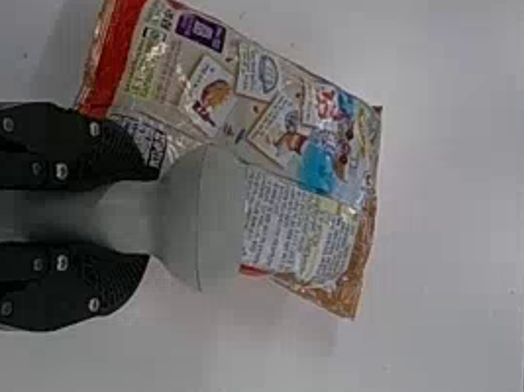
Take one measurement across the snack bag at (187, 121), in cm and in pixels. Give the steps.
True size: about 20.9 cm
Edges: (87, 65), (373, 225)
Apparent size = sqrt((373 - 87)^2 + (225 - 65)^2) = 328 px
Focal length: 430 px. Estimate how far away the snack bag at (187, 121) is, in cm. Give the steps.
Distance from the camera = focal length * true size / apparent size = 430 * 20.9 / 328 = 27.4 cm
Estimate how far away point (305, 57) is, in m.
0.359
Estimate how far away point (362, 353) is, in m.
0.355
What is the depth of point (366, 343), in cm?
35.9
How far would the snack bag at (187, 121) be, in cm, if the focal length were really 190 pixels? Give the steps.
Distance from the camera = focal length * true size / apparent size = 190 * 20.9 / 328 = 12.1 cm
